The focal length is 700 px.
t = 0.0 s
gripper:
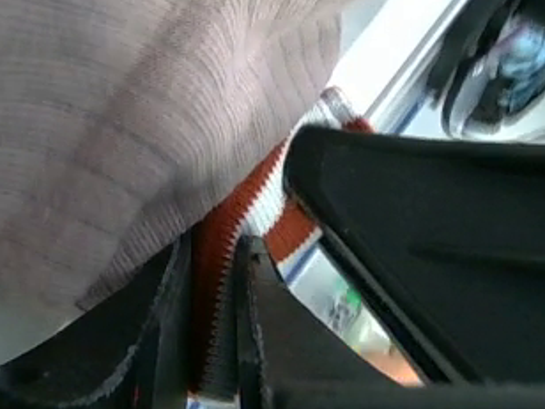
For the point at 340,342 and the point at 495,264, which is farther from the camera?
the point at 495,264
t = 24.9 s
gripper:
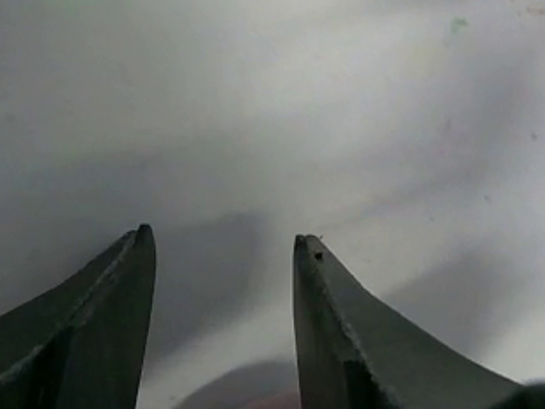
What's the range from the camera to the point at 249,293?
17.8 cm
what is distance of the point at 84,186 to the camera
14.0 cm
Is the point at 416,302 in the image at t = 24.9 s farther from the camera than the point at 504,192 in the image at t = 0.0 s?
yes
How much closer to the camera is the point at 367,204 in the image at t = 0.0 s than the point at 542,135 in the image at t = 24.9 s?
10.2 cm
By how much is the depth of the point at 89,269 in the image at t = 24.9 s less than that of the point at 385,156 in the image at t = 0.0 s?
3.4 cm
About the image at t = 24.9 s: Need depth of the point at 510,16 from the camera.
22.0 cm
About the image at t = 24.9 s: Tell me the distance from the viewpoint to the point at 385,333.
9.3 cm
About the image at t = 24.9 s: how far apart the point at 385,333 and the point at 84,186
7.4 cm
